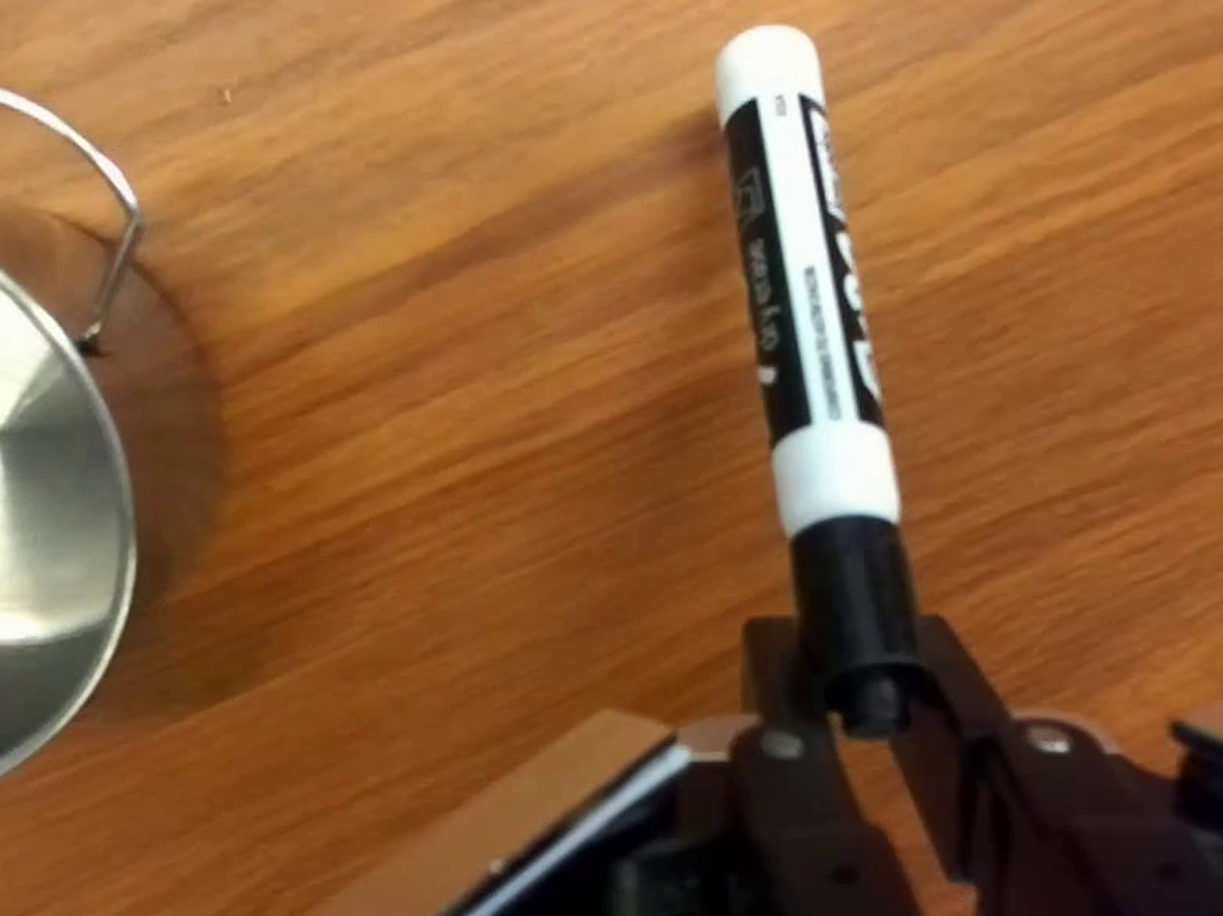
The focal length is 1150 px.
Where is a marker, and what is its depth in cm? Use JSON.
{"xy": [806, 307], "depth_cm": 17.3}
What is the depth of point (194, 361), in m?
0.229
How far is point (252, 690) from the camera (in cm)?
25.6
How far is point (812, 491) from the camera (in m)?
0.163
